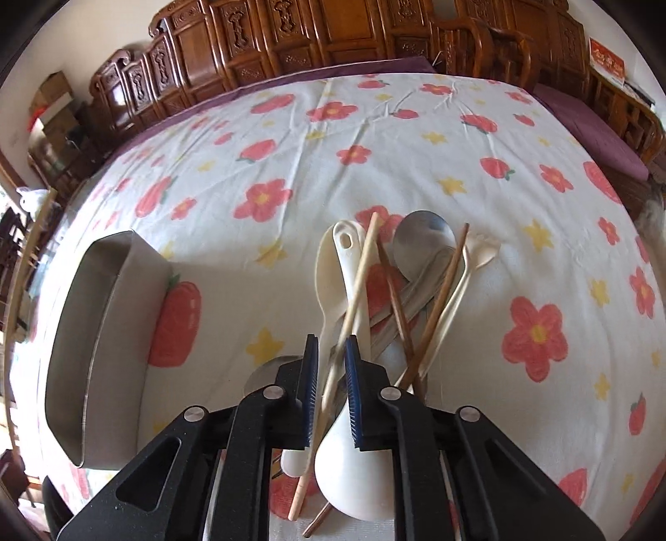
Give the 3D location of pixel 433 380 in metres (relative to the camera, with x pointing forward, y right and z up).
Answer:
(0.125, 0.056, -0.055)

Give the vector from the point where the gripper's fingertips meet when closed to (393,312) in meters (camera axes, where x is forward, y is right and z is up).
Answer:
(0.017, 0.035, 0.018)

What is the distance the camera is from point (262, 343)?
155 millimetres

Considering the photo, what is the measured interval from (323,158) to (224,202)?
0.11m

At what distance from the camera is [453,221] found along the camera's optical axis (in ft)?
0.56

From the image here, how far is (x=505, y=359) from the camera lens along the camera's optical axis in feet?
0.39

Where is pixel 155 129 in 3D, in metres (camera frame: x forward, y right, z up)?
(0.922, -0.917, 0.790)

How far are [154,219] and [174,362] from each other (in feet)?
0.64

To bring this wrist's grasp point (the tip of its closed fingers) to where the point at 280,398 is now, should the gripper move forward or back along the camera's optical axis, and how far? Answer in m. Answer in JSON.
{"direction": "back", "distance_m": 0.055}

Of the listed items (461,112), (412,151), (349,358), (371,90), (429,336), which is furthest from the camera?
(371,90)

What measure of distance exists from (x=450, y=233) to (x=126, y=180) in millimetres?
571

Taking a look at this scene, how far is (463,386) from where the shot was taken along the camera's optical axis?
12.0cm

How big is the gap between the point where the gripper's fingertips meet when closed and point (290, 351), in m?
0.03

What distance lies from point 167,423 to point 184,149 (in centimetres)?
41.1

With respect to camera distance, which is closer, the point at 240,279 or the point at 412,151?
the point at 240,279

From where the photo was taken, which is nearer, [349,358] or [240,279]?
[349,358]

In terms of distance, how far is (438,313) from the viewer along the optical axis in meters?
0.13

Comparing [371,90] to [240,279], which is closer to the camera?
[240,279]

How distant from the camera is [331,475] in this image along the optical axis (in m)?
0.09

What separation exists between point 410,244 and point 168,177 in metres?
0.35

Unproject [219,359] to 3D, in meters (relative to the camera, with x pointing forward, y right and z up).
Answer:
(0.155, -0.076, -0.053)

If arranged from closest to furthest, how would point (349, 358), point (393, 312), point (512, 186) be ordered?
point (349, 358) → point (393, 312) → point (512, 186)

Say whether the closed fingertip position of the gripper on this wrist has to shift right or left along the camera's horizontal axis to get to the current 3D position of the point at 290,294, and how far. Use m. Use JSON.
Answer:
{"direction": "left", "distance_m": 0.028}

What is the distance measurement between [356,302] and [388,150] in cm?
16.8

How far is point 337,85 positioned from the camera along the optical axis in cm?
34.8

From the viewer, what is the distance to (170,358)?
0.531ft

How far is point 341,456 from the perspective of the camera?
87 mm
